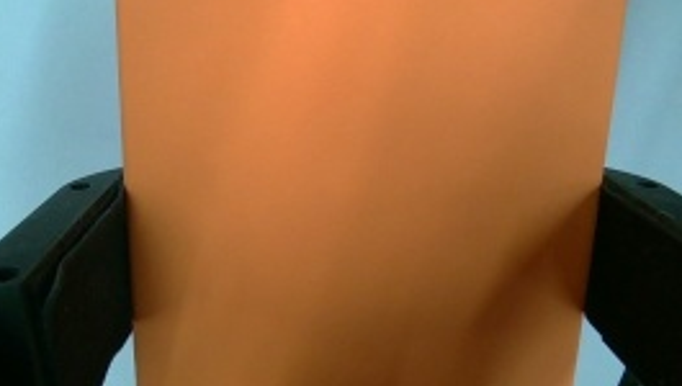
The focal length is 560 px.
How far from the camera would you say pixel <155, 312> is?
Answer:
Close to 3.3 inches.
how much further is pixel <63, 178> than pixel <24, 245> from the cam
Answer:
Looks like 5.0 inches.
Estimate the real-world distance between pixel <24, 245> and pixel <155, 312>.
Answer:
~0.9 inches
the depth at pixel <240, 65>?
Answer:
Pixel <240, 65> sits about 3.0 inches away.
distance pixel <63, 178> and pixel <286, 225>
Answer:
Looks like 5.8 inches.
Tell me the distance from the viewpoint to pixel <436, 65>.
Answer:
I'd say 3.0 inches.
